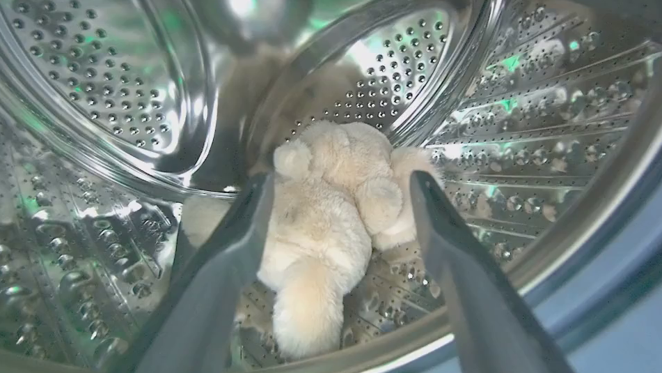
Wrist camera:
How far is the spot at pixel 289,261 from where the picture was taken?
about 12.4 in
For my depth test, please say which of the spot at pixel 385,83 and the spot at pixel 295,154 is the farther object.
the spot at pixel 385,83
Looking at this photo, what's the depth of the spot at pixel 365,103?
about 16.6 in
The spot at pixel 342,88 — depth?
about 16.1 in
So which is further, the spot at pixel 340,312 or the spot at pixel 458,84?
the spot at pixel 458,84
